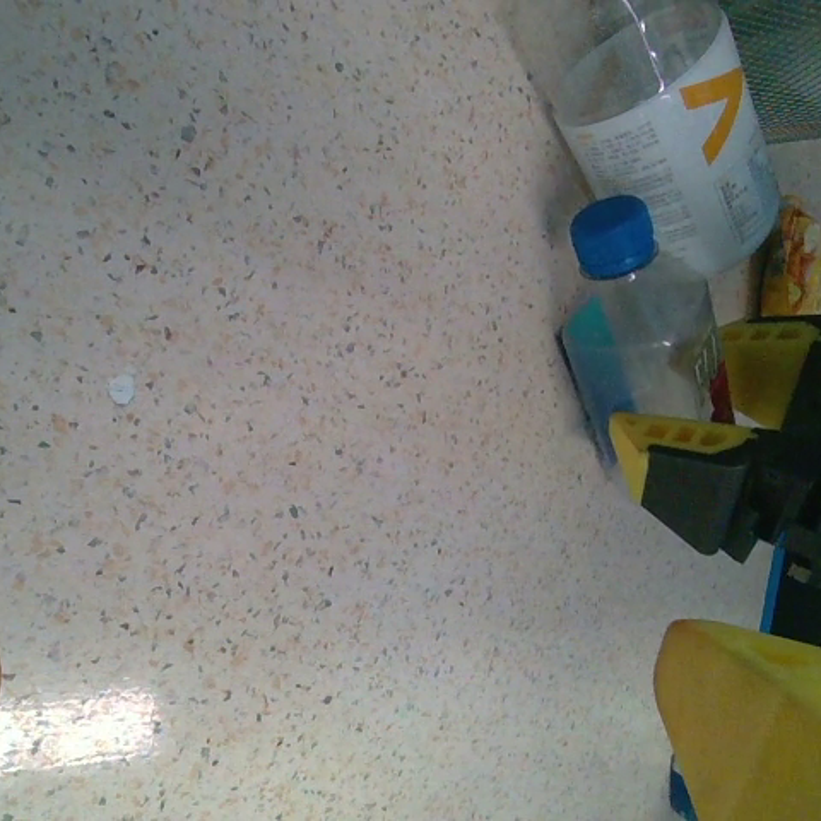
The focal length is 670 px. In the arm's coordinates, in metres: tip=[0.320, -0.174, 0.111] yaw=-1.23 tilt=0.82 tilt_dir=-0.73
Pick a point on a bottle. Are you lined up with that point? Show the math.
Bottle: at (640, 337)
Spot straight below the gripper: (54, 513)
Offset right in the picture ≈ 0.231 m
Offset up in the picture ≈ 0.043 m
Picture right, in the arm's axes = (cos(yaw), sin(yaw)) = (cos(-1.23), sin(-1.23)) = (0.334, -0.942)
Picture up, in the arm's axes = (-sin(yaw), cos(yaw)) = (0.942, 0.334)
Move = offset right × picture right + offset up × picture up = 0.231 × (0.334, -0.942) + 0.043 × (0.942, 0.334) = (0.118, -0.203) m
Goal = tip + move = (0.320, -0.174) + (0.118, -0.203) = (0.438, -0.377) m
Distance to move = √(0.118² + (-0.203)²) = 0.235 m
Lined up (within 0.02 m)? 0.235 ≥ 0.02, so no
